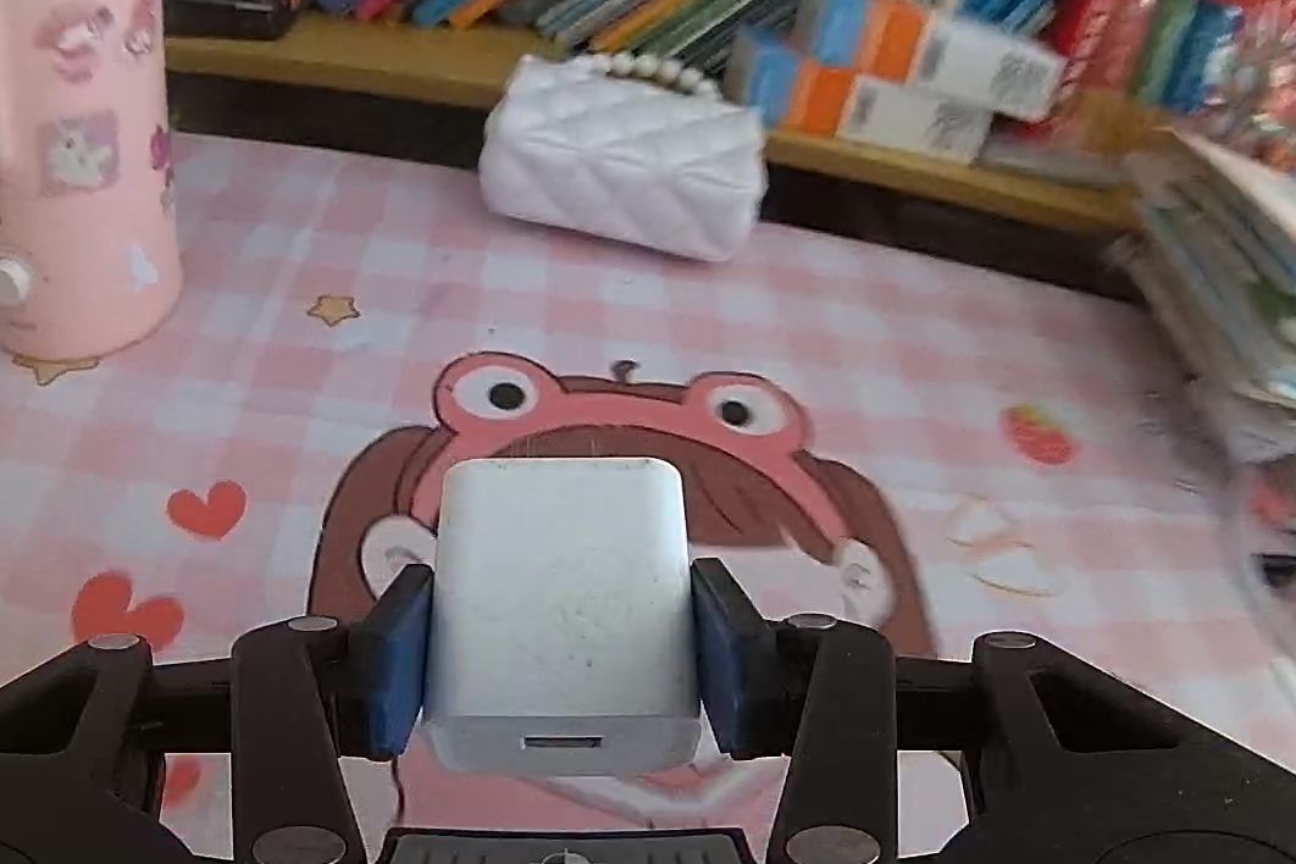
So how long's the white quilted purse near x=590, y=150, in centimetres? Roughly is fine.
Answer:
12cm
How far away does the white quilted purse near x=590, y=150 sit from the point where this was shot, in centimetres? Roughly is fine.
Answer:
38cm
